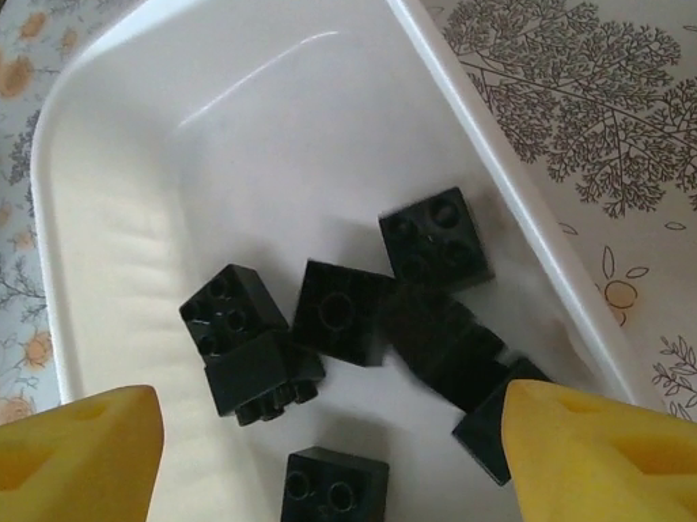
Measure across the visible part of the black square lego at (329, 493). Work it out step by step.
Real size: about 3.5 cm
Opposite edges: (284, 489), (385, 498)
Size in the image = sqrt((385 - 284)^2 + (498 - 489)^2) = 101 px
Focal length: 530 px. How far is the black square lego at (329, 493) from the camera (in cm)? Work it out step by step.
Distance = focal length * real size / size in the image = 530 * 3.5 / 101 = 18.4 cm
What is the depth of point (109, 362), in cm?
19.6
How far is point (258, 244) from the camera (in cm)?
23.7
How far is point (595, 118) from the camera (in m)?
0.19
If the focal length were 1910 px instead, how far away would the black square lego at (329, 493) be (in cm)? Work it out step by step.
Distance = focal length * real size / size in the image = 1910 * 3.5 / 101 = 66.2 cm
